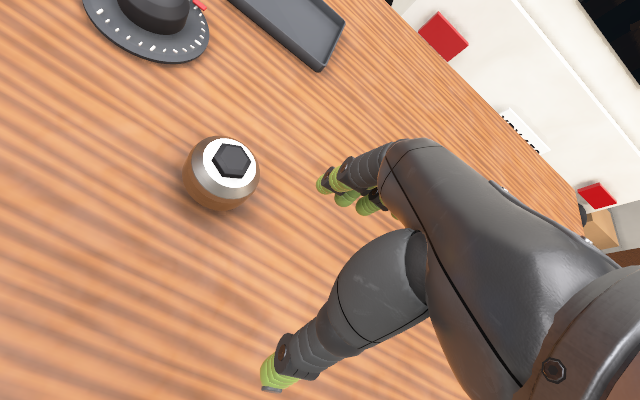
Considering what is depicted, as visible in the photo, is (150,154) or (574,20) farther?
(574,20)

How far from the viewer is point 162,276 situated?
28.2 cm

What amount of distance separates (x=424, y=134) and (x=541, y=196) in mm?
435

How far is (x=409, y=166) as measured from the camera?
4.64 inches

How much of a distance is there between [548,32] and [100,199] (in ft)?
6.384

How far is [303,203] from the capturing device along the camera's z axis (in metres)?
0.394

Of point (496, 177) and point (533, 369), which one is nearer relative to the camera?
point (533, 369)

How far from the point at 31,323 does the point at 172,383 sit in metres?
0.108

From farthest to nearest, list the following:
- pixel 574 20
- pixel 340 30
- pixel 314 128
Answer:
pixel 574 20 > pixel 340 30 > pixel 314 128

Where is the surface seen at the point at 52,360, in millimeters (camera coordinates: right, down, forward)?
(-185, 111, 225)

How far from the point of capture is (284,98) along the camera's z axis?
439 millimetres

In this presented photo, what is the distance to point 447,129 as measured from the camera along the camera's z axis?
666 millimetres

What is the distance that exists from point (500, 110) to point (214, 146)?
1.951 metres

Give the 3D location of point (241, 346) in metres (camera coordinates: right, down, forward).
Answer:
(-0.072, 0.134, 0.297)

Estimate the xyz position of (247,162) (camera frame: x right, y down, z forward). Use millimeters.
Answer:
(-67, -35, 301)

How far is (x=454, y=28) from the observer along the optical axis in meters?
1.528

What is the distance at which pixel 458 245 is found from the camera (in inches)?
3.23

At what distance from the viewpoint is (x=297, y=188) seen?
0.397 meters

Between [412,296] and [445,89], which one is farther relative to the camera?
[445,89]

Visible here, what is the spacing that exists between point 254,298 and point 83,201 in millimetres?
170

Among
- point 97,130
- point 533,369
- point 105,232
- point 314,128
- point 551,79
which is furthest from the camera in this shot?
point 551,79

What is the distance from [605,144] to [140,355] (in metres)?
2.382

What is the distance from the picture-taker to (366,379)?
1.173ft
